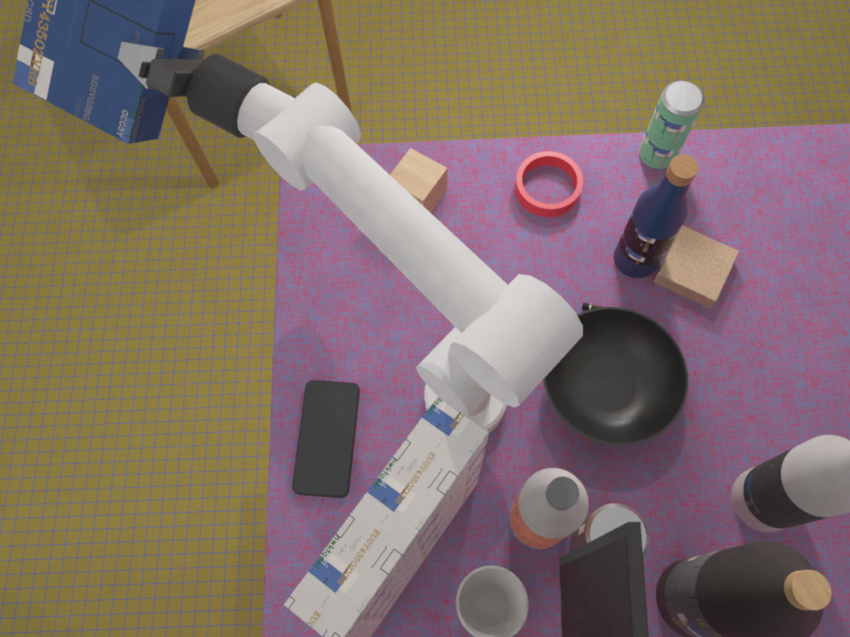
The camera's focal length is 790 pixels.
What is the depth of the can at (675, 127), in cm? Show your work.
Real size ≈ 5.2 cm
Edges: (652, 115), (688, 134)
Size in the image = √((688 − 652)² + (134 − 115)²) = 41 px
Distance from the camera = focal length × real size / size in the image = 790 × 5.2 / 41 = 100.2 cm
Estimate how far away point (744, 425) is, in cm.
97.5
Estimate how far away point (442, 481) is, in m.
0.68
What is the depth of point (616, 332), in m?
1.00
